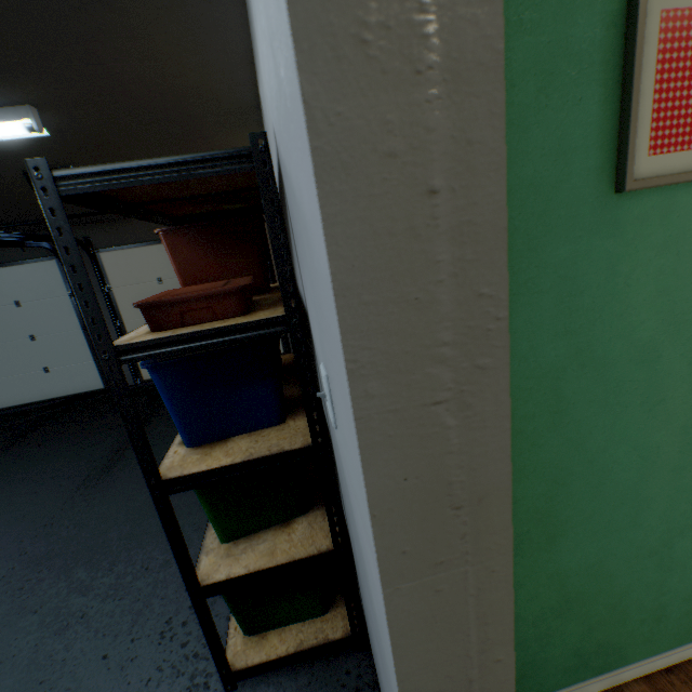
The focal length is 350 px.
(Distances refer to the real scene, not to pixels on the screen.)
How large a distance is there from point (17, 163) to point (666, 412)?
11.3 feet

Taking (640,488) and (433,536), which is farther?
(640,488)

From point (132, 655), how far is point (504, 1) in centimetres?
261

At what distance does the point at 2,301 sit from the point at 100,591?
16.6 ft

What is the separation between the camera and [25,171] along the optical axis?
2.33m

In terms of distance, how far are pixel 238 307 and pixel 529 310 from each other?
34.2 inches

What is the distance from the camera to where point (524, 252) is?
0.69m

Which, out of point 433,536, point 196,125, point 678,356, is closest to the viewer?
point 433,536

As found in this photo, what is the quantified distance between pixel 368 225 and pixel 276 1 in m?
0.25

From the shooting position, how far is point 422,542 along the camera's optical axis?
47cm

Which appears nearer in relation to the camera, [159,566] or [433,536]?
[433,536]

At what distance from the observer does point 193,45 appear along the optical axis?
1.30 meters

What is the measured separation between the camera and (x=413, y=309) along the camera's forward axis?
383 mm

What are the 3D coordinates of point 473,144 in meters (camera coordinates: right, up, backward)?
(0.13, 0.20, -0.35)

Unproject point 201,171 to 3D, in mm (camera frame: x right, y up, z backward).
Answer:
(-390, 471, -934)

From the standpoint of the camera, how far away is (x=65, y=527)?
256 centimetres

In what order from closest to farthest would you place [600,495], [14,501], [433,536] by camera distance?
[433,536]
[600,495]
[14,501]

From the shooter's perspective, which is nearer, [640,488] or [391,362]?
[391,362]

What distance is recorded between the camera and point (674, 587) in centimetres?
106

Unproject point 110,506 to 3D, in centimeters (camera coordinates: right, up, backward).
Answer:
(-184, -126, -271)

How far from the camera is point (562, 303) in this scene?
2.41 ft

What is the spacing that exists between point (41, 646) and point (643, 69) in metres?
3.09

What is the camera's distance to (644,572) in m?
1.02
